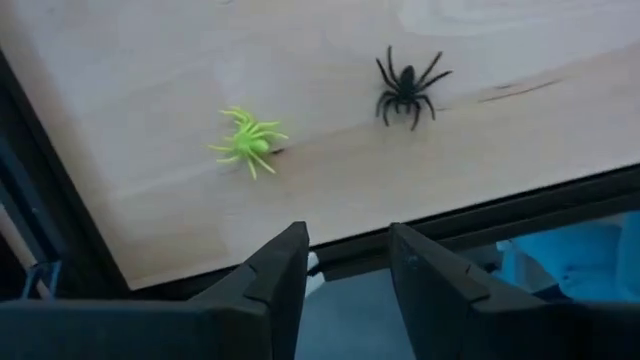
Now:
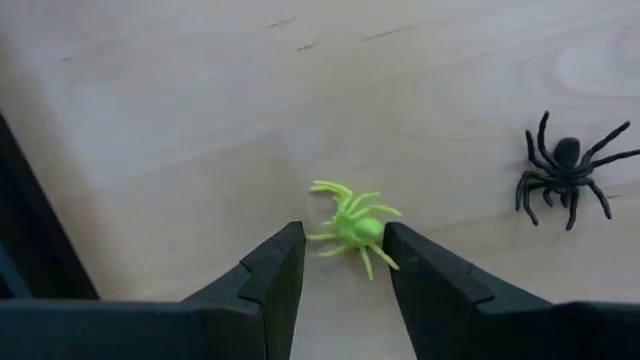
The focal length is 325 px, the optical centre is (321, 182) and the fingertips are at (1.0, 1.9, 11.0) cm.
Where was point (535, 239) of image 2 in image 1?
[393, 141]
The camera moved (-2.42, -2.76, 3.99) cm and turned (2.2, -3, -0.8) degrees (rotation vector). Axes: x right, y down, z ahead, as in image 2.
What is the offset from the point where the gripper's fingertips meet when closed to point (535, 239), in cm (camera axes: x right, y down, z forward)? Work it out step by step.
Match in image 1: (393, 141)
Lens distortion: small
Corrected for the turn = (393, 141) rotated by (-2.2, 3, 0.8) degrees = (411, 154)
Parallax in x = 411 - 535 = -124 px
Pixels from centre = 411 - 321 = 90 px
Depth = (focal length · move right - pixels from centre · move ahead) / parallax = (325 · (-2.42) - 90 · 3.99) / (-124) = (-786.5 - 359.1) / (-124) = -1145.6 / (-124) = 9.2 cm
Right of the camera = (x - centre x) · depth / focal length = (535 - 321) · 9.2 / 325 = 6.1 cm
Down from the camera = (y - centre y) · depth / focal length = (239 - 182) · 9.2 / 325 = 1.6 cm
Offset = (right, down, depth) - fingertips = (6.1, 1.6, 9.2) - (1.0, 1.9, 11.0) = (5.1, -0.3, -1.8) cm
Between the fingers? no
